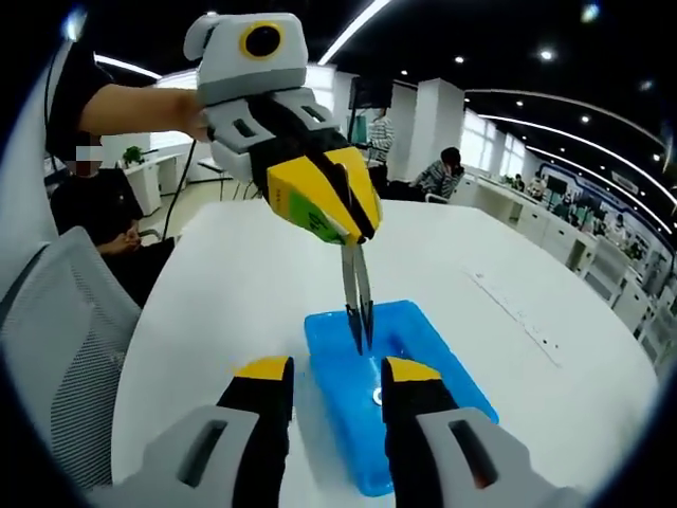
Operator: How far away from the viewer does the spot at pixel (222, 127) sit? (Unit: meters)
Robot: 0.098 m.
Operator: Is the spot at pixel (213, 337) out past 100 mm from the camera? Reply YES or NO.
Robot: YES
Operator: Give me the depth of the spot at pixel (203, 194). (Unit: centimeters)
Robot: Somewhere near 315.8 cm.
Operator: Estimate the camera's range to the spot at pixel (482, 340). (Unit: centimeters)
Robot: It's 25.0 cm away.
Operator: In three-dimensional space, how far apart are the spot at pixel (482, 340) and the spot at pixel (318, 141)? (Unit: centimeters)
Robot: Roughly 30.8 cm in a straight line.
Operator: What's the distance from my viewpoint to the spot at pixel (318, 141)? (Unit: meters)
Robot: That's 0.107 m.
